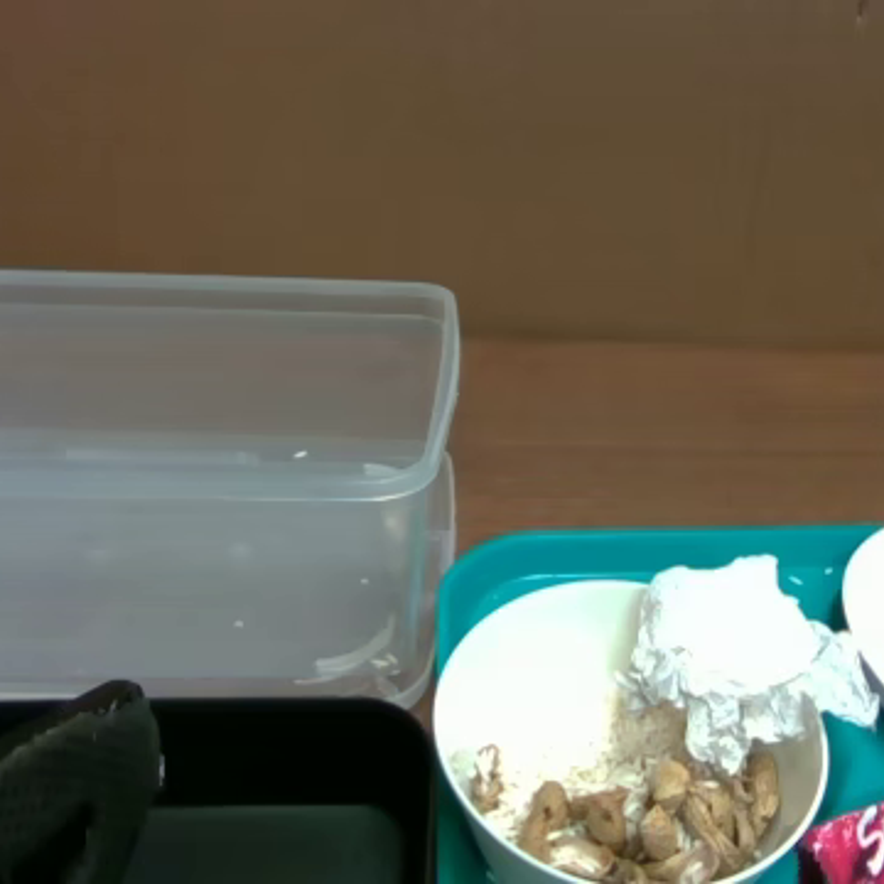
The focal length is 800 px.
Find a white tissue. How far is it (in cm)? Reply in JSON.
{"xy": [737, 661], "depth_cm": 25.5}
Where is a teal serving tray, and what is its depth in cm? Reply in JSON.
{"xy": [519, 563], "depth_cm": 36.7}
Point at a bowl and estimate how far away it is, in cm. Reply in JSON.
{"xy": [529, 691], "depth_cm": 28.9}
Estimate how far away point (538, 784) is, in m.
0.253
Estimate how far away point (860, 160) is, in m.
0.566
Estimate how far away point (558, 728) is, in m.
0.274
